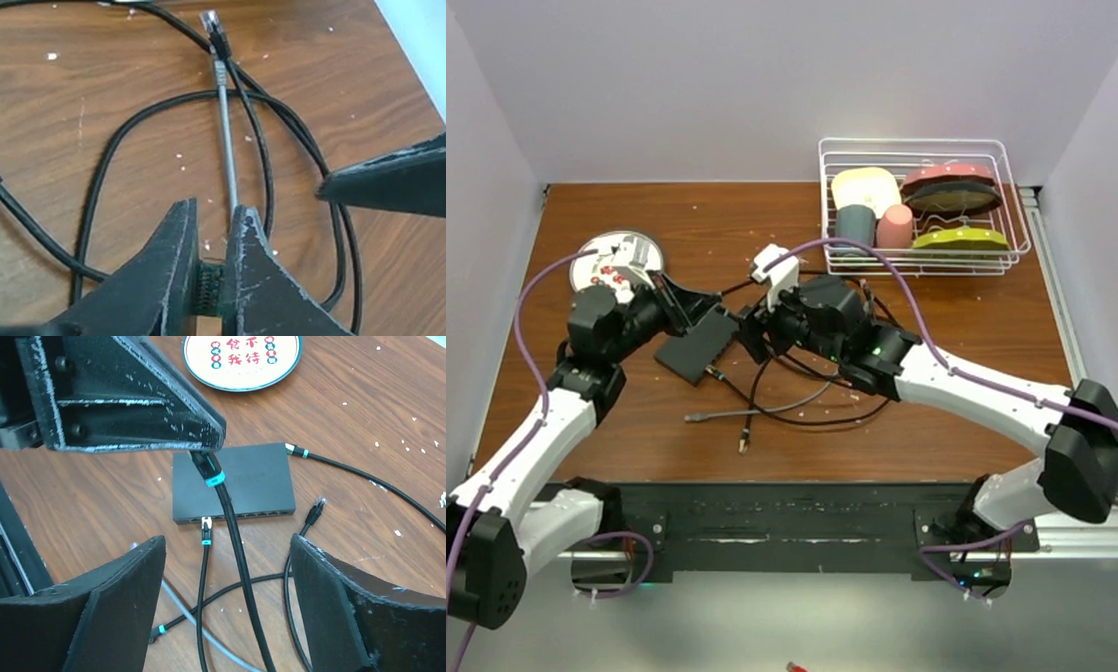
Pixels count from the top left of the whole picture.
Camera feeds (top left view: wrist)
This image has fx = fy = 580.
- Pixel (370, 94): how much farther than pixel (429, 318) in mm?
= 102
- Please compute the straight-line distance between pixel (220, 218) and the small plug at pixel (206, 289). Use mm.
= 328
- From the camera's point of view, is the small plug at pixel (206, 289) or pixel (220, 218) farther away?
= pixel (220, 218)
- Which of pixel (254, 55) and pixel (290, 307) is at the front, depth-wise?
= pixel (290, 307)
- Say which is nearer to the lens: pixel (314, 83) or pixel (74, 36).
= pixel (74, 36)
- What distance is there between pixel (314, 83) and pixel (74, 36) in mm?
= 273
